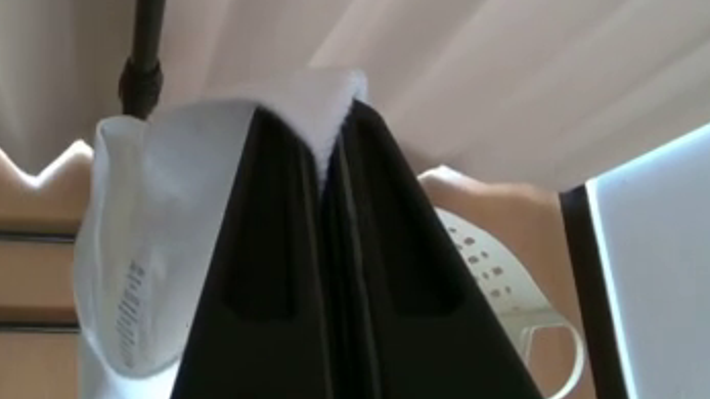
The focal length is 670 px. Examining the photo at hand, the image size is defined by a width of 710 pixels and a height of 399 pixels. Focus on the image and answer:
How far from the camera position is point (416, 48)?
97.9 cm

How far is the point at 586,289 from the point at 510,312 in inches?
17.80

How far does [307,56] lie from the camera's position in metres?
0.943

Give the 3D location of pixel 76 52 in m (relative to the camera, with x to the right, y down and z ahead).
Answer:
(-0.425, -0.224, 0.955)

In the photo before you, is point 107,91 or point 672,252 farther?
point 672,252

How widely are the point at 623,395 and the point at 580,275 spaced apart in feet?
0.881

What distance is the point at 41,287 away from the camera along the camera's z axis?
3.988 ft

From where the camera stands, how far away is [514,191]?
1672 mm

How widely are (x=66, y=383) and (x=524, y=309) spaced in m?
0.830

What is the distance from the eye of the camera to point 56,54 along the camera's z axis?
36.27 inches

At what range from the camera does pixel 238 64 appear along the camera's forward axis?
40.94 inches

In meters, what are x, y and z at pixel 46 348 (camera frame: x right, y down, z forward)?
(-0.570, 0.277, 1.186)

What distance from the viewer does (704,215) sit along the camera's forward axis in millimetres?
1354

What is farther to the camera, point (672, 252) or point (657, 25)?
point (672, 252)

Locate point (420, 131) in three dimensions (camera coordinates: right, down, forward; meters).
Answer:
(0.120, -0.131, 1.291)

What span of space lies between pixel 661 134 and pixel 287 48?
78.9 cm

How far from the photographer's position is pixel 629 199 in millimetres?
1538

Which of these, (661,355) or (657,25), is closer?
(657,25)

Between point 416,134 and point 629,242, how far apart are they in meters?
0.566

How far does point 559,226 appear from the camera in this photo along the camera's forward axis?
168.4cm

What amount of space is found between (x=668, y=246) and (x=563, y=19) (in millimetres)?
699
